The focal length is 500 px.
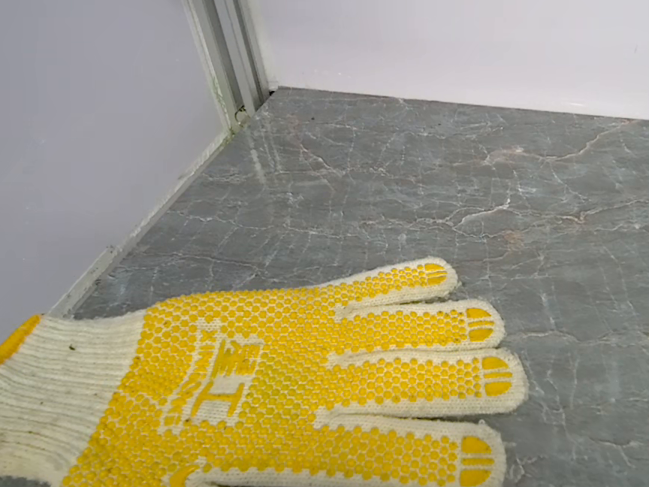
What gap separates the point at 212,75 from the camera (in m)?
0.48

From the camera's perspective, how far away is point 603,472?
178 millimetres

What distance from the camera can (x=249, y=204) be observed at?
35.2 centimetres

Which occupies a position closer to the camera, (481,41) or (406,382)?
(406,382)

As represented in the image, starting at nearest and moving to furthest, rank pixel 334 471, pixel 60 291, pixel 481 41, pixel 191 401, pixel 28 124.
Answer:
1. pixel 334 471
2. pixel 191 401
3. pixel 28 124
4. pixel 60 291
5. pixel 481 41

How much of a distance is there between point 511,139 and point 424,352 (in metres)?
0.20

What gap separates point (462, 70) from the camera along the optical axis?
0.42m

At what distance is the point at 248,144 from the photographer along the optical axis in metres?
0.41

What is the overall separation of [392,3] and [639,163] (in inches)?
8.90

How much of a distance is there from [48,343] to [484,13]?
0.34m

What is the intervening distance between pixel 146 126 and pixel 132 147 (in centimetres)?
2.0

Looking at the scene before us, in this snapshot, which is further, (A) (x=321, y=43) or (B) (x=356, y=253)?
(A) (x=321, y=43)

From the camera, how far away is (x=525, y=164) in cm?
33.6

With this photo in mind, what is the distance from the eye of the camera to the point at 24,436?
0.790 ft

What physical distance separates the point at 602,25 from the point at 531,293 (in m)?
0.23

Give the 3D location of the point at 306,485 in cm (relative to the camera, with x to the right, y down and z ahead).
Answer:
(-0.5, 8.8, 20.2)

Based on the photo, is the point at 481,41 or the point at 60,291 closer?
the point at 60,291

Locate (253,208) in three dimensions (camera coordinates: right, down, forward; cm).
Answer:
(-4.0, -2.0, 34.9)

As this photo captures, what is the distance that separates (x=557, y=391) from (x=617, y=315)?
0.06 m

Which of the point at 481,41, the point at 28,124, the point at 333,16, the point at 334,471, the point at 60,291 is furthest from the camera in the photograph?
the point at 333,16

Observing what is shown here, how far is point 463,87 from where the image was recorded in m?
0.43

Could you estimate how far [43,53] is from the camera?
1.150ft

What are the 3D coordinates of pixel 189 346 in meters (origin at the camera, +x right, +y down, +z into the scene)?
(-0.058, 0.045, 0.260)
